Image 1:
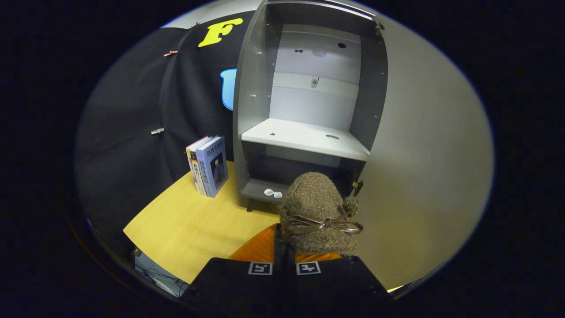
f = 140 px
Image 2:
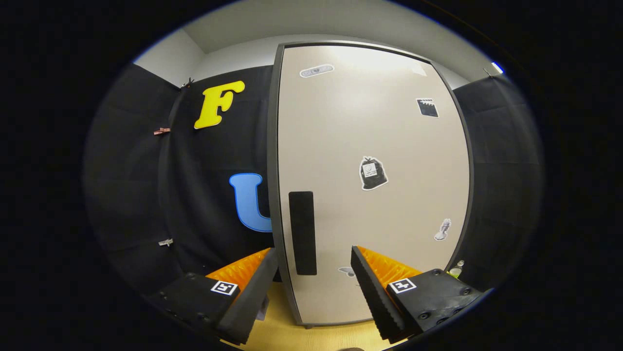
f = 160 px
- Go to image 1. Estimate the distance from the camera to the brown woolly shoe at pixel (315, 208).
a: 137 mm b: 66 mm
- a
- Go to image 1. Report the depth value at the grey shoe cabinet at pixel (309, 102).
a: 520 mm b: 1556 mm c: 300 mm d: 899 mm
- a
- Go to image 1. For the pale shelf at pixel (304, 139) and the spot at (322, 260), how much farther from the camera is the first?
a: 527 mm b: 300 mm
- b
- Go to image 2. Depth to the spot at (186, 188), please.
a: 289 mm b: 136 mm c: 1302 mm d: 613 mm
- d
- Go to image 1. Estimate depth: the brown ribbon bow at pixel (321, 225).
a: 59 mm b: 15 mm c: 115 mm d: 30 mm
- c
